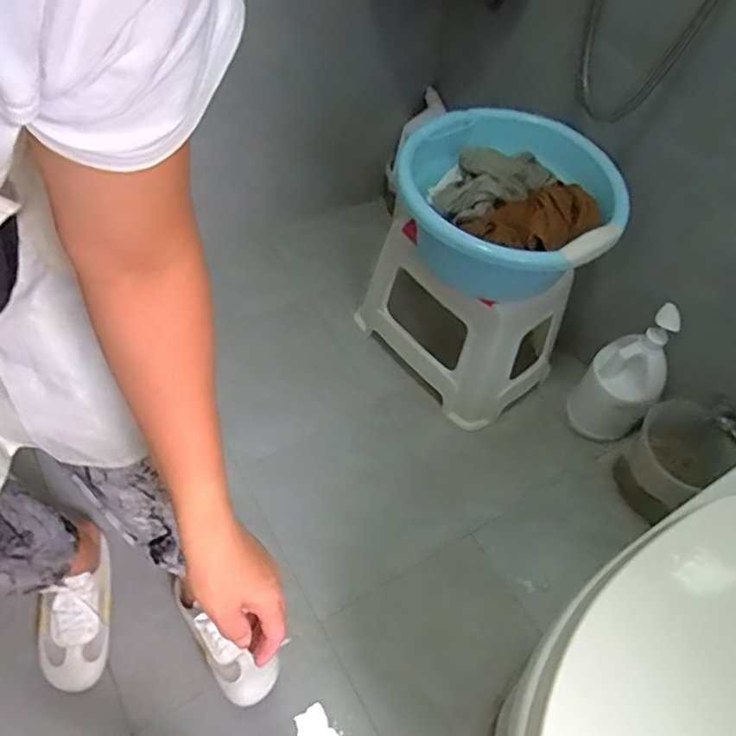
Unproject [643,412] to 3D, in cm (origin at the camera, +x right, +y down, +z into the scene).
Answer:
(48.4, 7.8, 111.1)

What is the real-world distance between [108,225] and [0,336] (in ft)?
1.007

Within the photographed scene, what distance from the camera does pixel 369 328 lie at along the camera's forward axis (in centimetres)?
131.2

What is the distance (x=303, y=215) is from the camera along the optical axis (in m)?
1.424

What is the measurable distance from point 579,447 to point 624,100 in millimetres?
618

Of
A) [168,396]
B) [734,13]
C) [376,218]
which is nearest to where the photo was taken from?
[168,396]

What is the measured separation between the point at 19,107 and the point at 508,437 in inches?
43.28

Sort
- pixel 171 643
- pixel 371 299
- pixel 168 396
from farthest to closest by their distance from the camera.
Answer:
pixel 371 299 > pixel 171 643 > pixel 168 396

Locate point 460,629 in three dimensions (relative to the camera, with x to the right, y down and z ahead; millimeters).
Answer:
(149, 419, 1013)

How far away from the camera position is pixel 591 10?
995 mm

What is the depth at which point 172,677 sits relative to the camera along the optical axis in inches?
38.36

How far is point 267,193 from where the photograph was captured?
4.342ft

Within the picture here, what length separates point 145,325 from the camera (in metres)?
0.387

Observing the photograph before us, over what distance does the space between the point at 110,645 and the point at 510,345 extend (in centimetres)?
80.2

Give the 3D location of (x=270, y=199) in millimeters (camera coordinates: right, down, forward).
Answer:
(-206, -358, 1338)

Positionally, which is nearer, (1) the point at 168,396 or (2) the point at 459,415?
(1) the point at 168,396

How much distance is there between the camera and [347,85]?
4.474ft

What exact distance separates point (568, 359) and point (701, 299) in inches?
14.31

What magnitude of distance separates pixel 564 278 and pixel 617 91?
0.299 m

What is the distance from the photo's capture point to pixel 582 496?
1.164 metres

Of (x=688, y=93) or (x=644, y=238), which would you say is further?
(x=644, y=238)

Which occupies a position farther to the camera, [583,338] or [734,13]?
[583,338]

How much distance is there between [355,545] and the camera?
1.084m
